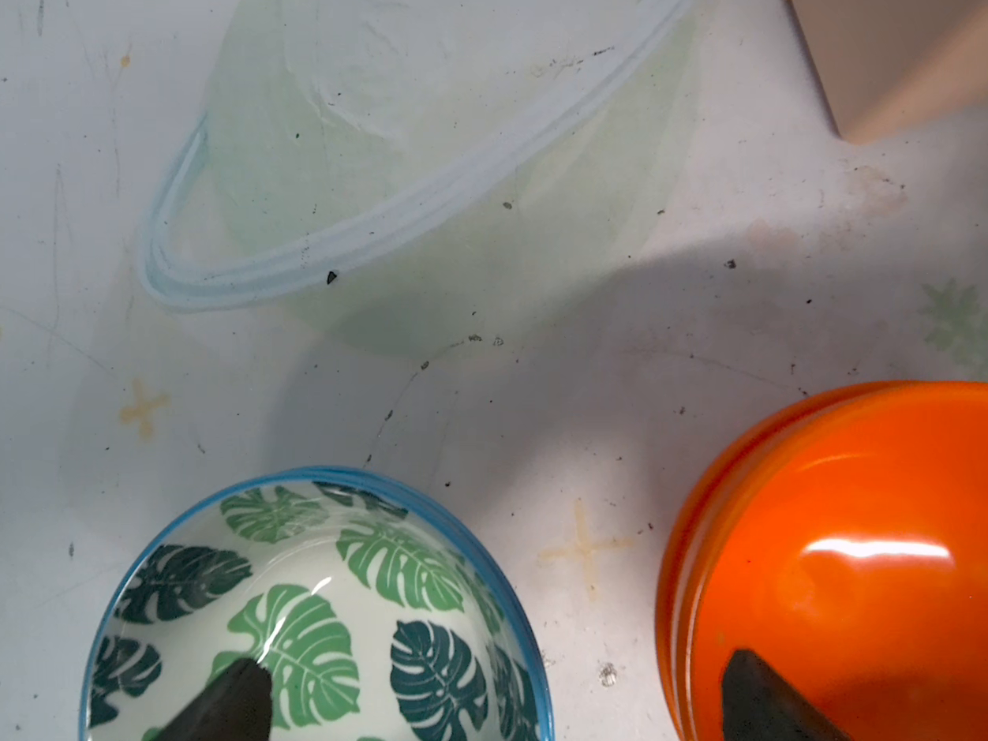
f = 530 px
Distance of the leaf bowl at [317, 572] from the gripper fingertips? Measure in mm. About 99 mm.
Which direction and how far sideways to align the fingertips with the orange bowl at [970, 566]? Measure in mm. Right 125 mm.
Along the approach direction, how far is the orange bowl at [970, 566] past the fingertips? Measure in mm. About 38 mm.
